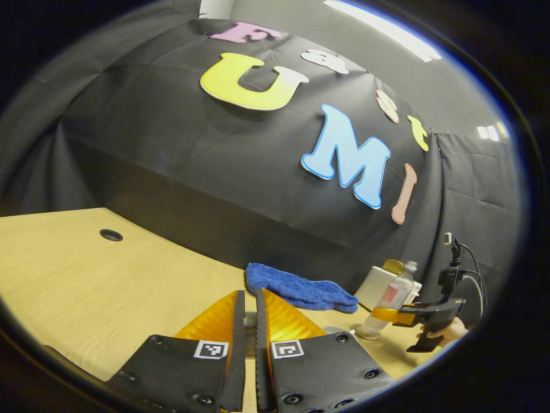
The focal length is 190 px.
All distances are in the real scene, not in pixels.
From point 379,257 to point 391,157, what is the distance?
1.624ft

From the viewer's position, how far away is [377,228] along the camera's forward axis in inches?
25.64

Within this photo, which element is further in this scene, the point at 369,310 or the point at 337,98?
the point at 337,98

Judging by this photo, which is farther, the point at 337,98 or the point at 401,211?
the point at 401,211

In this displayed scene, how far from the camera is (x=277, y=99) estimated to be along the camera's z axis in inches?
20.30

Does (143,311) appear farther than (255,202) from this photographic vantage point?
No

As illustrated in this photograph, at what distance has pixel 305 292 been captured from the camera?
16.44 inches

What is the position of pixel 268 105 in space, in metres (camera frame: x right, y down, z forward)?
(-0.008, -0.365, 0.505)

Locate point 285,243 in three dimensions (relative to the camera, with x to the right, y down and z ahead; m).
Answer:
(0.034, 0.125, 0.540)

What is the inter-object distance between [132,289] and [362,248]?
71.0 centimetres

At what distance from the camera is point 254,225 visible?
0.509 meters

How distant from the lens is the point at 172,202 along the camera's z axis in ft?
1.451

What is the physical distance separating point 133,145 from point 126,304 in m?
0.490

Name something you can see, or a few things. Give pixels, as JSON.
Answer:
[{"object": "bottle", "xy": [393, 295]}, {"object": "small white teapot lid", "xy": [251, 319]}]

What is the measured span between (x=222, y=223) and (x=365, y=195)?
511 millimetres

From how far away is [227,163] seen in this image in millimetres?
482

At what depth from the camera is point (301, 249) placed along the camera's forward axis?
55.6 cm

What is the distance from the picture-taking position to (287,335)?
0.066 metres
